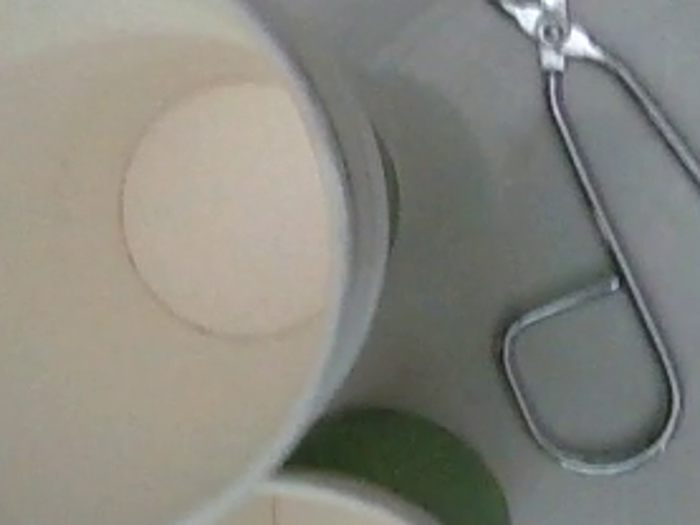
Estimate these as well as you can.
estimated 3D distance, the point at [617, 407] to the point at [334, 420]:
71 mm
estimated 3D distance, the point at [261, 246] to the point at [686, 109]:
105 mm
estimated 3D distance, the point at [125, 208] to the point at [49, 157]:
41 mm
